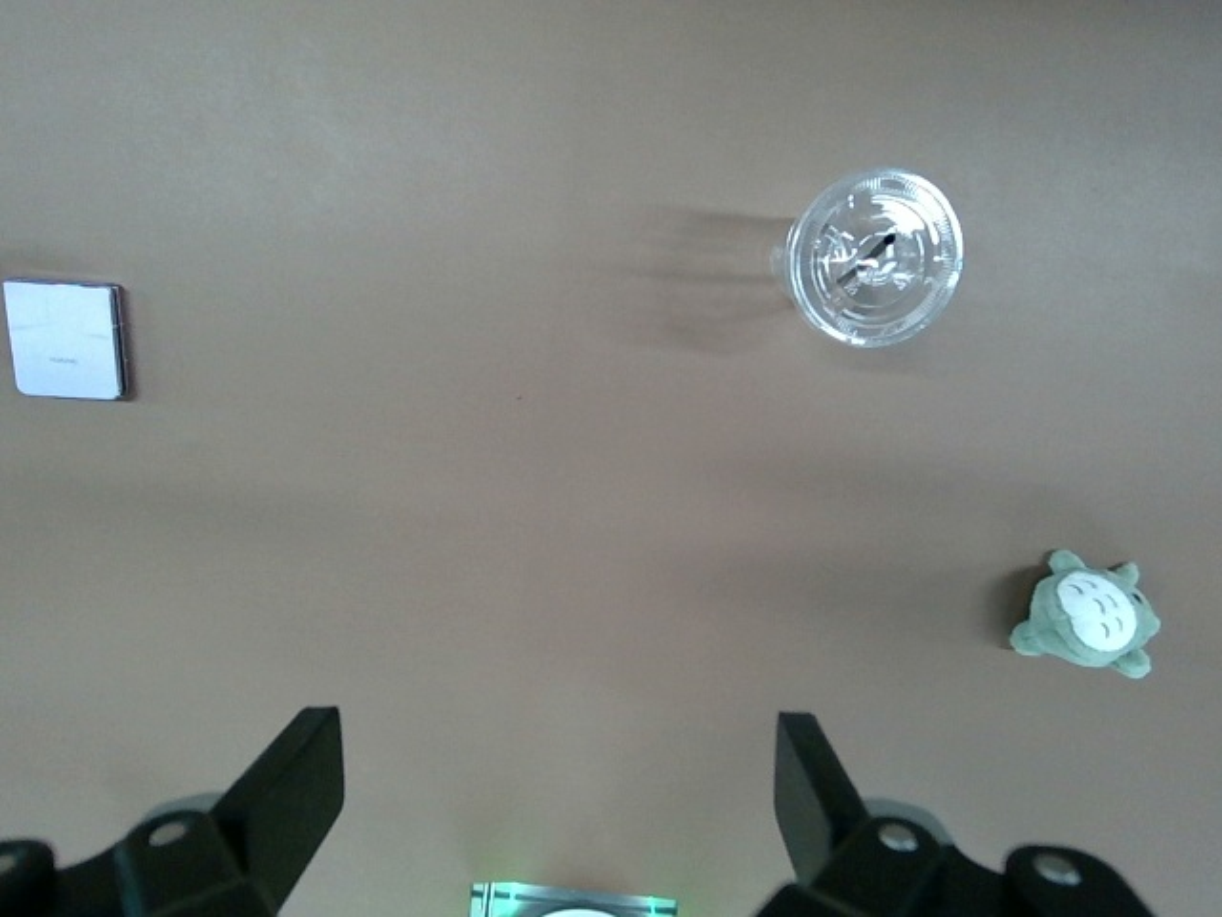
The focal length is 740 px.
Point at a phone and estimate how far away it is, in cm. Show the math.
Pixel: (67, 342)
Endpoints: (65, 281), (65, 398)
Size in pixels = 398 - 281 = 117 px
Actual size ≈ 8.7 cm
Distance = focal length · actual size / size in pixels = 740 · 8.7 / 117 = 55.0 cm
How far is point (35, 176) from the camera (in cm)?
53.1
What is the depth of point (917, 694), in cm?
64.9
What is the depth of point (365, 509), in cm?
59.8
